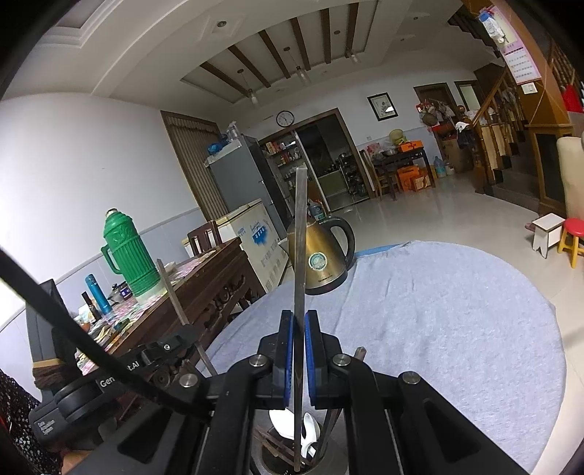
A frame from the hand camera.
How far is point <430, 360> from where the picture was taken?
289 millimetres

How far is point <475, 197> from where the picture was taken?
2204 millimetres

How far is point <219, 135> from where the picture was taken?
3442 millimetres

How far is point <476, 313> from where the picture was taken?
310 millimetres

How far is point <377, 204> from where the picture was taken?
3744 millimetres

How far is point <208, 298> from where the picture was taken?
707 millimetres

